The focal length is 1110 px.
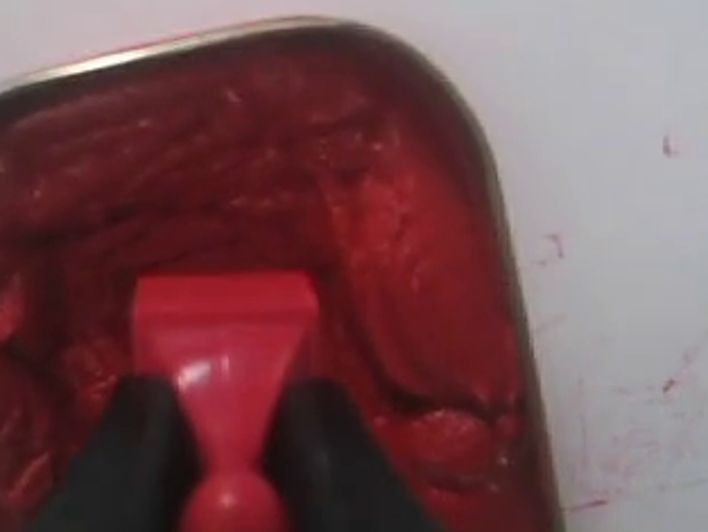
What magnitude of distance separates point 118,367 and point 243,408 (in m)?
0.04

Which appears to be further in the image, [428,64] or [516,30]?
[516,30]

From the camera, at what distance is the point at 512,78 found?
0.17 metres

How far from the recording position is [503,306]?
0.15 metres

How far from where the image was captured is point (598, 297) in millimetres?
181

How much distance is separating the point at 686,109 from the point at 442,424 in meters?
0.07

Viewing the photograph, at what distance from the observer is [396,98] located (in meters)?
0.15

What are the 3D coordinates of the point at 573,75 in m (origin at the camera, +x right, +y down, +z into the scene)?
(0.033, -0.029, 0.176)

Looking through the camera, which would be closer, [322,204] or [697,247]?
[322,204]

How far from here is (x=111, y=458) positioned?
3.91 inches

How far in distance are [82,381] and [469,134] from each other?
0.06 meters

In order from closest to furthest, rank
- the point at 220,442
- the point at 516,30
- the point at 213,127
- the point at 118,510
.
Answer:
the point at 118,510
the point at 220,442
the point at 213,127
the point at 516,30

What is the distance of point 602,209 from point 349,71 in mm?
54

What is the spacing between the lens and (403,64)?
14.6 cm

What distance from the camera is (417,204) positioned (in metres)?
0.15

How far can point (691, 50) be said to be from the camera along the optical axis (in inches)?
7.04

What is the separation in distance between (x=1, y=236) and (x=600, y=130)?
0.09m

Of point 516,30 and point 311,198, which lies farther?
point 516,30

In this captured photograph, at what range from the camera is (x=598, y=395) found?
0.18 metres

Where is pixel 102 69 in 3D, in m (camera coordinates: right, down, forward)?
(-0.032, -0.026, 0.141)

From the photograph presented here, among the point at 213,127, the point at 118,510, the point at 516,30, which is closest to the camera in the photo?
the point at 118,510

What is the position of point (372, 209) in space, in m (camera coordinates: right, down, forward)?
(0.002, -0.008, 0.151)

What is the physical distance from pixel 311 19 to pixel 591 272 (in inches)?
2.34
